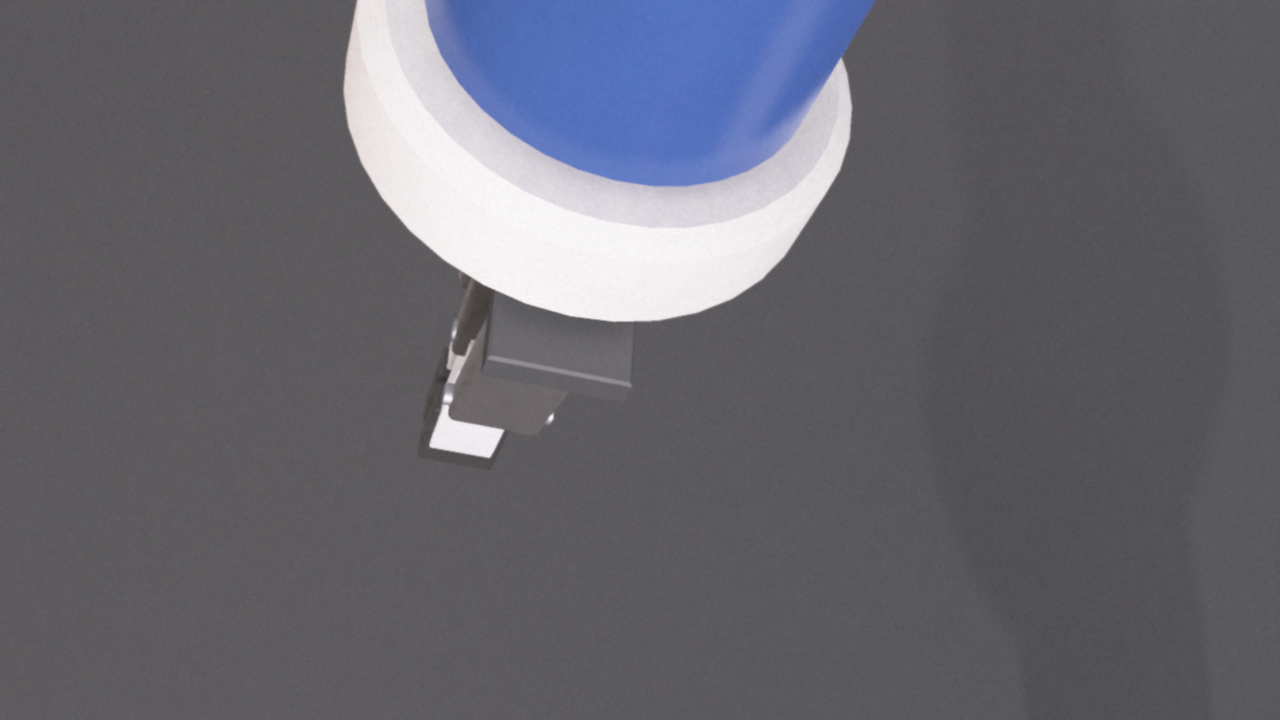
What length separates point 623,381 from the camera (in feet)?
0.77

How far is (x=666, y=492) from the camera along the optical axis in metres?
0.72

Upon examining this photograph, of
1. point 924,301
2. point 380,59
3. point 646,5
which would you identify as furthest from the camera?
point 924,301

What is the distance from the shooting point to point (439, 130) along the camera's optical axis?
8.63 inches

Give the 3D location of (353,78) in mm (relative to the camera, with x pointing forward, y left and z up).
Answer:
(234, 45, 44)

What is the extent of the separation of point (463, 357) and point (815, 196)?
0.10 metres

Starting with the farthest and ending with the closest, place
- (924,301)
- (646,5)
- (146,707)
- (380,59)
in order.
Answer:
(924,301) → (146,707) → (380,59) → (646,5)

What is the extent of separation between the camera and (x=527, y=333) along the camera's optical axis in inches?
9.24

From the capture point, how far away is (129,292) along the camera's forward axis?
2.504ft

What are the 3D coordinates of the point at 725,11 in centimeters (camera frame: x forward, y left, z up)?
(19.0, -1.1, 4.4)

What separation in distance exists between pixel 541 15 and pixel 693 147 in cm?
3.0

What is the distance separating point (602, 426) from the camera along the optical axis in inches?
28.80

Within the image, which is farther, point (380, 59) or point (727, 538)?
point (727, 538)

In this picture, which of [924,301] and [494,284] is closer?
[494,284]

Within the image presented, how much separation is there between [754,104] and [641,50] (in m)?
0.02

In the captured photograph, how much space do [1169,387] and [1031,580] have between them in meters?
0.13

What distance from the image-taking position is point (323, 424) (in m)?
0.73

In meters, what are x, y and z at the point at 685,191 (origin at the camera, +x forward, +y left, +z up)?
(0.227, -0.007, 0.025)

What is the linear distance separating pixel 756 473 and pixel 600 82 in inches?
20.84

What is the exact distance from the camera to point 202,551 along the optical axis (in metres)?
0.70

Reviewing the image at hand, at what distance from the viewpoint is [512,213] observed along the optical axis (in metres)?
0.22

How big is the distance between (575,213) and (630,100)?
0.02m

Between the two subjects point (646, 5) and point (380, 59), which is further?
point (380, 59)
